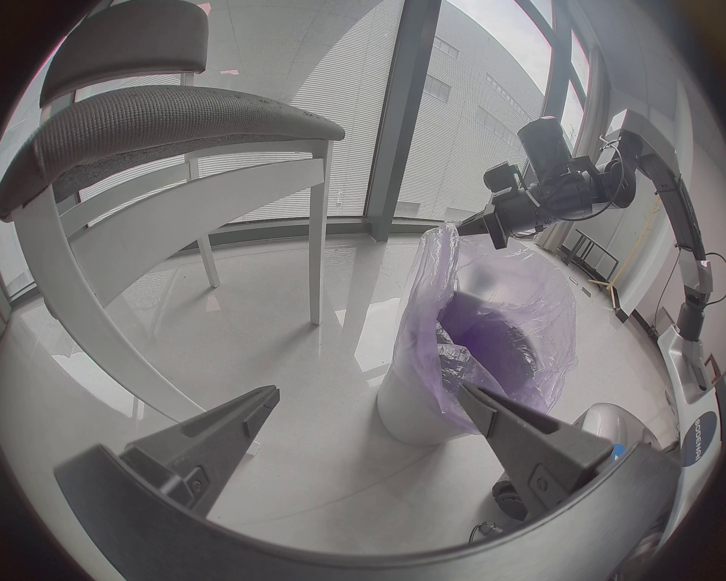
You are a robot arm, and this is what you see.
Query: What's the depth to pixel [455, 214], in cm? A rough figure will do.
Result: 123
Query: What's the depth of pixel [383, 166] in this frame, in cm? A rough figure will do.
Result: 77
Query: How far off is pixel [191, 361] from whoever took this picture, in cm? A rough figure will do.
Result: 35
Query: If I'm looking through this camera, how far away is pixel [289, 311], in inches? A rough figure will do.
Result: 21
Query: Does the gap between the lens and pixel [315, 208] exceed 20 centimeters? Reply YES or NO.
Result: YES
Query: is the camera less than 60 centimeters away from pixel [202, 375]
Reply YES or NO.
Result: YES
